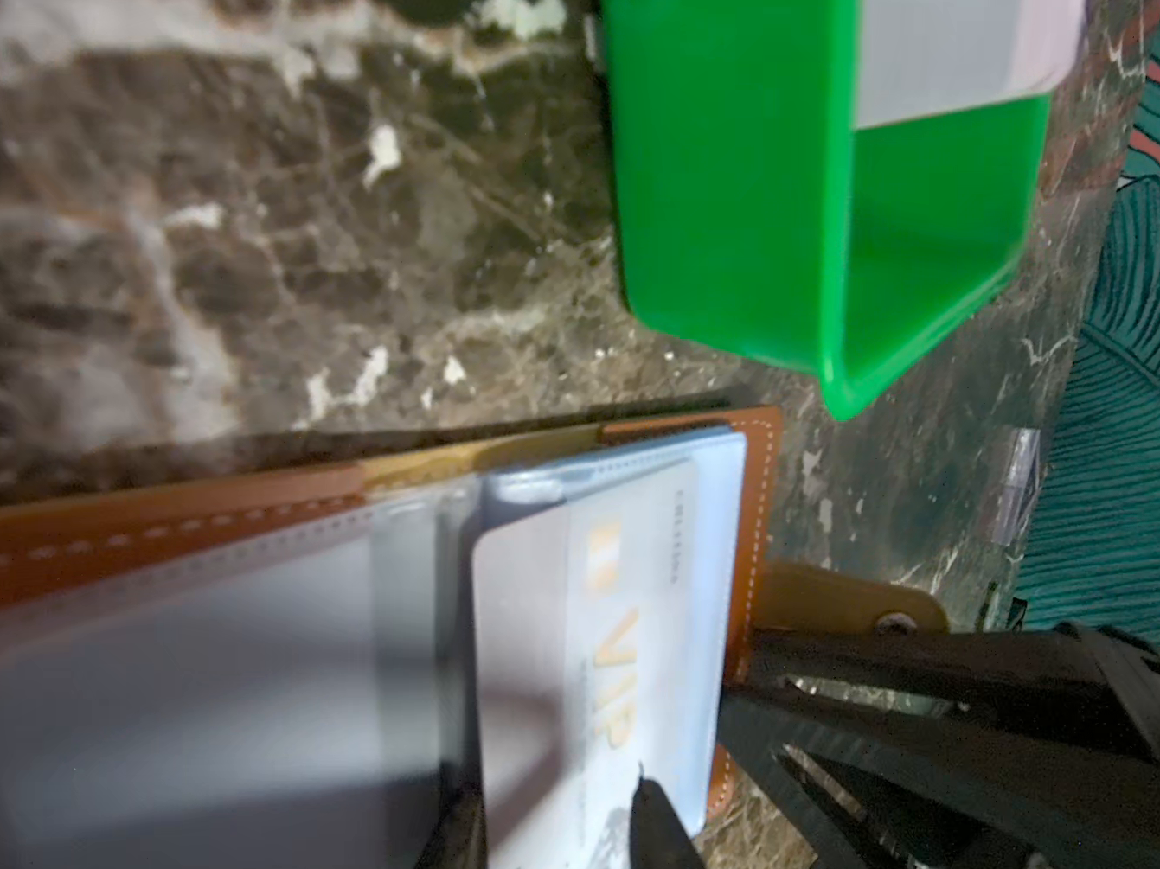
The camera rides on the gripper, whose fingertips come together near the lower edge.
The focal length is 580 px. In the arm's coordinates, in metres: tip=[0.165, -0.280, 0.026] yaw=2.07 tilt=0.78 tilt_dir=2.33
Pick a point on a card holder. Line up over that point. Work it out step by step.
Card holder: pixel (53, 545)
Going straight down, the gripper lands at: (524, 797)
Offset right in the picture ~ -0.050 m
Offset up in the picture ~ 0.054 m
Picture right, in the arm's axes = (cos(yaw), sin(yaw)) = (cos(2.07), sin(2.07)) = (-0.479, 0.878)
Picture up, in the arm's axes = (-sin(yaw), cos(yaw)) = (-0.878, -0.479)
Move = offset right * picture right + offset up * picture up = -0.050 * (-0.479, 0.878) + 0.054 * (-0.878, -0.479) = (-0.023, -0.070) m
Goal = tip + move = (0.165, -0.280) + (-0.023, -0.070) = (0.142, -0.350) m
Length of the move = sqrt((-0.023)**2 + (-0.070)**2) = 0.074 m
Lined up before moving (within 0.02 m)? 0.074 >= 0.02, so no
